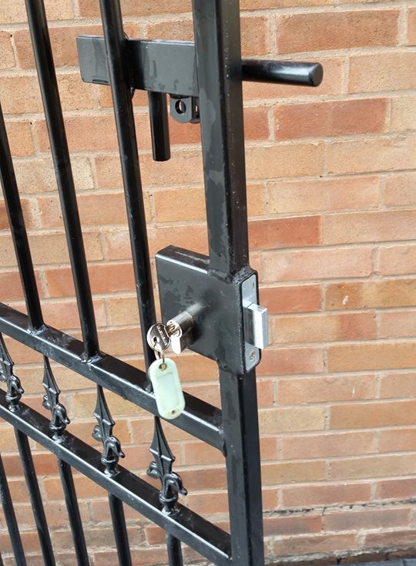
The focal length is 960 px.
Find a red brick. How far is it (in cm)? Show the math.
Position in the image: (336, 30)
Edge pixels: (277, 35), (397, 25)
Apparent span = sqrt((397 - 277)^2 + (35 - 25)^2) = 120 px
Actual span: about 19.1 cm
Distance = focal length * actual span / apparent span = 960 * 19.1 / 120 = 152.8 cm
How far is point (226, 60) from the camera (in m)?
0.872
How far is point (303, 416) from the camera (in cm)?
188.4
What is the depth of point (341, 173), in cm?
163.1
